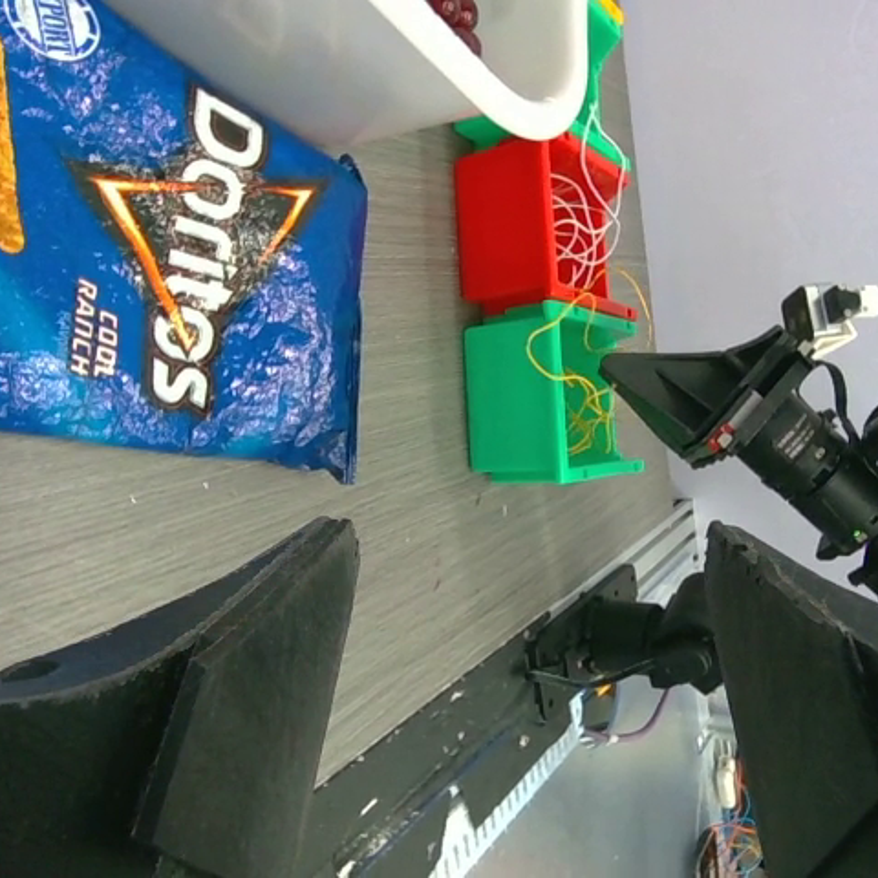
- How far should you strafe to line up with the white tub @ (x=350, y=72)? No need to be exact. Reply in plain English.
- 3 inches to the left to line up with the white tub @ (x=350, y=72).
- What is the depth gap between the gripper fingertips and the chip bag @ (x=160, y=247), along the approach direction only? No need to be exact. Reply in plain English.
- 7 inches.
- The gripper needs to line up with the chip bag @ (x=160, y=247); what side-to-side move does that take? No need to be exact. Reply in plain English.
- Roughly 6 inches to the left for the chip bag @ (x=160, y=247).
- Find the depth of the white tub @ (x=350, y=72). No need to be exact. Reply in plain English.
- The white tub @ (x=350, y=72) sits about 11 inches away.
